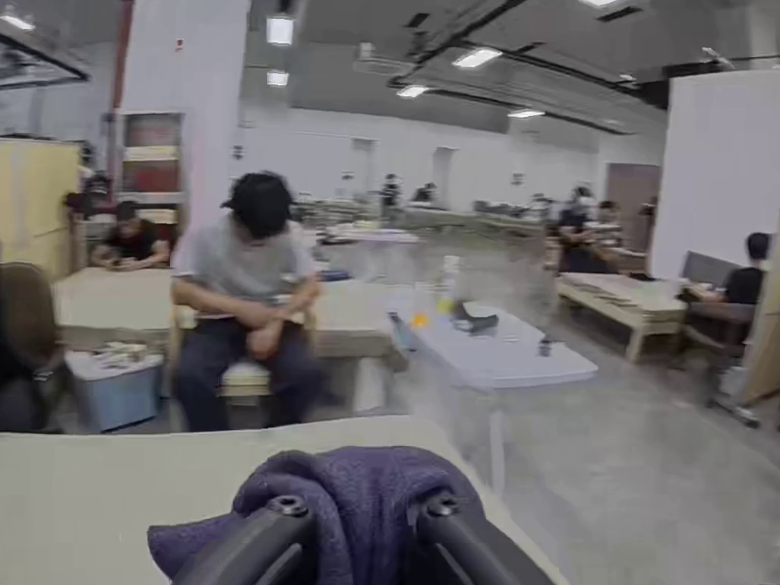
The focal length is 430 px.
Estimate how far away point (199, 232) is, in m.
1.51
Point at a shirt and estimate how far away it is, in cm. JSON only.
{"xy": [215, 257], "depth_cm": 152.6}
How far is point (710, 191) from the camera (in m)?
4.07
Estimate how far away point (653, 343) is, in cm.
352.3
